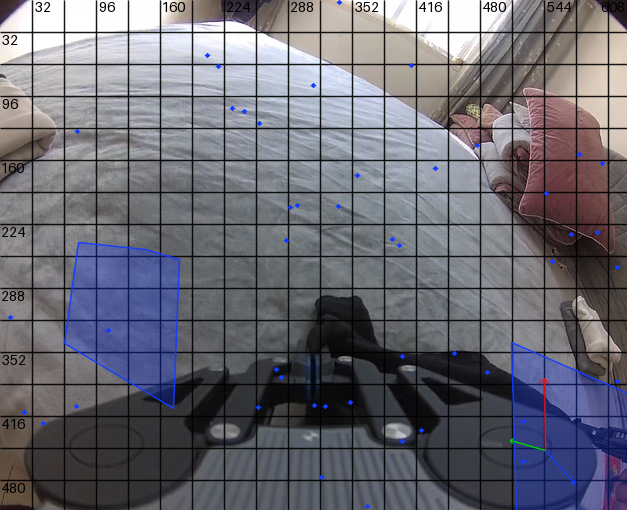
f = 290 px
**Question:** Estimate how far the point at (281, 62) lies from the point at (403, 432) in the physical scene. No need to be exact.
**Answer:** Roughly 1.09m.

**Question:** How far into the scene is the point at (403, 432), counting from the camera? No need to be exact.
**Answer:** About 0.06m.

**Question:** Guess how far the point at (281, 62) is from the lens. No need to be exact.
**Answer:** Roughly 0.82m from the viewpoint.

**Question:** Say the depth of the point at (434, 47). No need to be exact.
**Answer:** The point at (434, 47) sits about 1.75m away.

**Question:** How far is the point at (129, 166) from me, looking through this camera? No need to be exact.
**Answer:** About 0.25m.

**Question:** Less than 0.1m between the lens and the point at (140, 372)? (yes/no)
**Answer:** No

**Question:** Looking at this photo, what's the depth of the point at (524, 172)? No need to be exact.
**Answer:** It's roughly 0.85m from the lens.

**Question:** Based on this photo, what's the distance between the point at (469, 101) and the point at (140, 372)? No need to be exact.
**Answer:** roughly 2.62m

